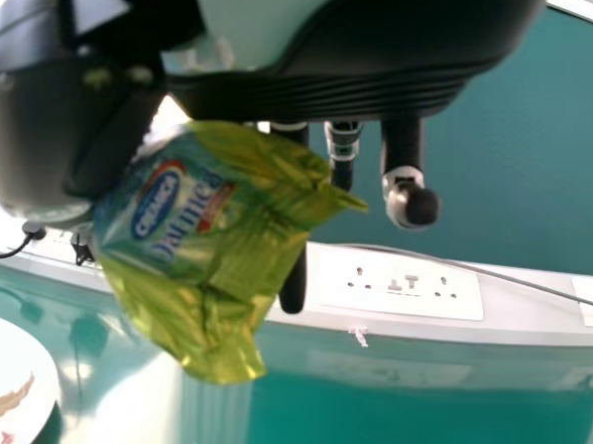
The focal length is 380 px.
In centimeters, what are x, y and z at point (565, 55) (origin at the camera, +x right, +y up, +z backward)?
(42.7, 26.7, -47.8)

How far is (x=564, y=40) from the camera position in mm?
474

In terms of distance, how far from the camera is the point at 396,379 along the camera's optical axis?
1.163 feet

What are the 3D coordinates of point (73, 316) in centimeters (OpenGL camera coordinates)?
(-25.2, -10.6, -37.9)

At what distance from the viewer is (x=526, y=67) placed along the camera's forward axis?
490mm

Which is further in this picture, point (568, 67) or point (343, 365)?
point (568, 67)

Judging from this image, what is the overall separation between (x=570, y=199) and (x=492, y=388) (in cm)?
35.3

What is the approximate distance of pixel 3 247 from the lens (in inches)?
19.37

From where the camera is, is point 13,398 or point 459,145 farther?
point 459,145

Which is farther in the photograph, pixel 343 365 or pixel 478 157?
pixel 478 157

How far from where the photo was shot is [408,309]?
0.443 m

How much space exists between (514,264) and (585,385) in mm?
233

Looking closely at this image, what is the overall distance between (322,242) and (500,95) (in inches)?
13.72

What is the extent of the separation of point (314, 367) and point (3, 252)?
1.622ft

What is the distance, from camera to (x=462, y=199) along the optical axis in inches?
20.55

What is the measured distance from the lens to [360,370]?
14.41 inches

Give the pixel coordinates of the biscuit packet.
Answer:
(212, 236)

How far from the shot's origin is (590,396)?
12.04 inches
